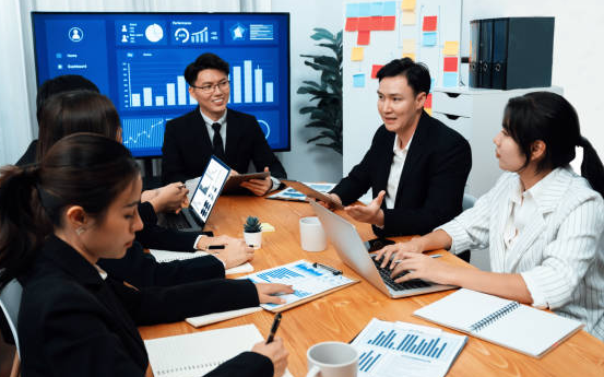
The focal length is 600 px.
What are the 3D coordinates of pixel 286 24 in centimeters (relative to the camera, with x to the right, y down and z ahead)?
(-10, -108, 397)

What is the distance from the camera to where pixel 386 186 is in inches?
99.7

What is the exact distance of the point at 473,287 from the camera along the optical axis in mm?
1542

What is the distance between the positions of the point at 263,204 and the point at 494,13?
2081 mm

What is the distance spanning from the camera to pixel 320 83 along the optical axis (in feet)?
14.7

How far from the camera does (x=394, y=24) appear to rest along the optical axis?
392cm

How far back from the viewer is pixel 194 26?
12.6 feet

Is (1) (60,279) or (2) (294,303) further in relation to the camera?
(2) (294,303)

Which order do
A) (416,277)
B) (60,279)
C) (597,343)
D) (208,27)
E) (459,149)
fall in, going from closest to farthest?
(60,279), (597,343), (416,277), (459,149), (208,27)

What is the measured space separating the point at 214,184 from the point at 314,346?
1.22 meters

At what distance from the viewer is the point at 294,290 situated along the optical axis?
1.55 m

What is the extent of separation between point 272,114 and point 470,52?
1.36 meters

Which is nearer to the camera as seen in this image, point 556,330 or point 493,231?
point 556,330

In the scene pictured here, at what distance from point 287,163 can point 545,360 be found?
137 inches

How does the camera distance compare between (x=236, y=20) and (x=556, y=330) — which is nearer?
(x=556, y=330)

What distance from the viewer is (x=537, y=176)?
175cm

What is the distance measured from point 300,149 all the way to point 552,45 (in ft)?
6.51

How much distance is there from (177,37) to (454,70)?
1.78m

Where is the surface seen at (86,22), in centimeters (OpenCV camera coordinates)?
(-131, -101, 366)

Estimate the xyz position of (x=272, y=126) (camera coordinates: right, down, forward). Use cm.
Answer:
(-20, -43, 412)

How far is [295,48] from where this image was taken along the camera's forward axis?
4.47 m

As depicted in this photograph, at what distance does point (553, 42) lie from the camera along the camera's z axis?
10.5ft

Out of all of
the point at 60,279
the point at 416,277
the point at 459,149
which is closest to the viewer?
the point at 60,279
